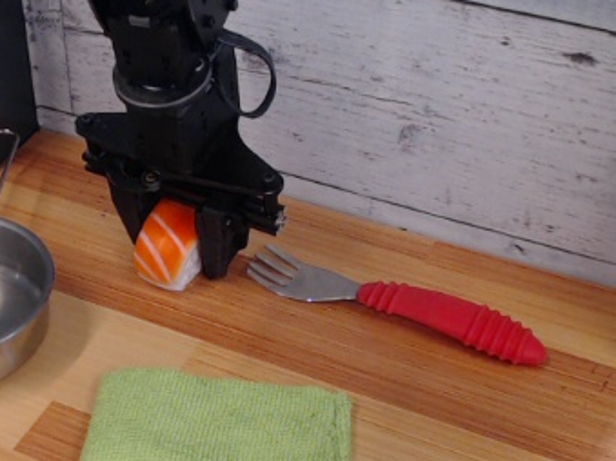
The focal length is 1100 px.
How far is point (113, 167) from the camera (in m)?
0.50
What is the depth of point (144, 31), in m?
0.41
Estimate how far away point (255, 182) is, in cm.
46.5
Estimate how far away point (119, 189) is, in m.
0.50
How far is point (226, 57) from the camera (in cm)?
45.9
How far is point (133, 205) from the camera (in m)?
0.51
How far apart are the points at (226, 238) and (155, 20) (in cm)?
11.0
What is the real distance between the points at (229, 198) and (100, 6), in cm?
10.0
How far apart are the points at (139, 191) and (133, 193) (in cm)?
0.7
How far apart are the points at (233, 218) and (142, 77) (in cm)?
7.9
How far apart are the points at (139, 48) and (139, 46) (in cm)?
0.1
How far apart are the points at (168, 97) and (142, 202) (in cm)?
8.6
